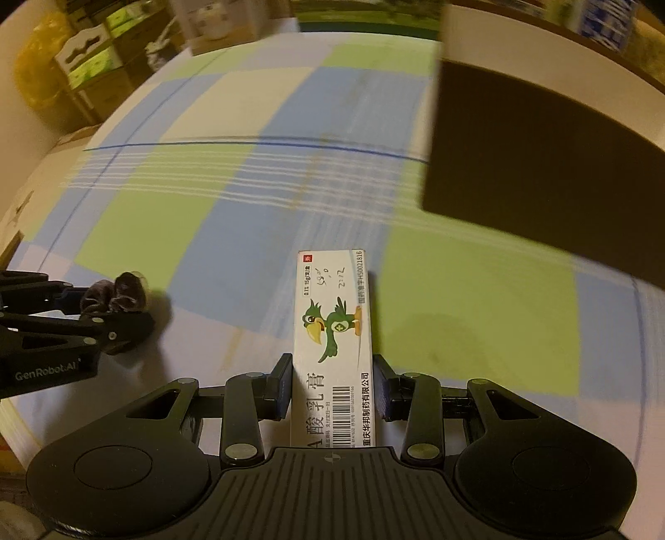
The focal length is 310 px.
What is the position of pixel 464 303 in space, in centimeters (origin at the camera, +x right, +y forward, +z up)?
(8.2, 18.2, -0.9)

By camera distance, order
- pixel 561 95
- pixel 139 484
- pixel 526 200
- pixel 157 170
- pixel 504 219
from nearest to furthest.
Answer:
pixel 139 484, pixel 561 95, pixel 526 200, pixel 504 219, pixel 157 170

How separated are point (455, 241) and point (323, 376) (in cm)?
13.4

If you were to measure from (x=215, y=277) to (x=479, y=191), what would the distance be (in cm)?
18.8

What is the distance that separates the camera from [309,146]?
26.1cm

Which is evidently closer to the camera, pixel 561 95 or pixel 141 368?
pixel 561 95

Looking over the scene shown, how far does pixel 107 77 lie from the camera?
27.85 inches

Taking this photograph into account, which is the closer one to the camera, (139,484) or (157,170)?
(139,484)

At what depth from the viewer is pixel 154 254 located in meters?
0.225

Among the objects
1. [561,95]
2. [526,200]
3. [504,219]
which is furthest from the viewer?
[504,219]

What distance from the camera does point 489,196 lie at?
179 mm

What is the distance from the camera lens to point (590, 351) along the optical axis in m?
0.154

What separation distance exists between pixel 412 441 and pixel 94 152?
51.6cm

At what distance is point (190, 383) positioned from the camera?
0.283 feet

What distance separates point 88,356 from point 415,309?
190 millimetres

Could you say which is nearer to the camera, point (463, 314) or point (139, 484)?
point (139, 484)

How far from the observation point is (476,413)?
7.2cm

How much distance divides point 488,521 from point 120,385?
22.9 cm

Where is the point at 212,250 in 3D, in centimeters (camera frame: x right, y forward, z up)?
(-8.9, 22.0, 2.8)

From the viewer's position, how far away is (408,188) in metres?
0.228

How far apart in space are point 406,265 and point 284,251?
8.3 cm

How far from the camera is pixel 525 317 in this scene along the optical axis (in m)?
0.172

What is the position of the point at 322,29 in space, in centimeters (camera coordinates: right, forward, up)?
(-1.6, 40.5, 45.2)
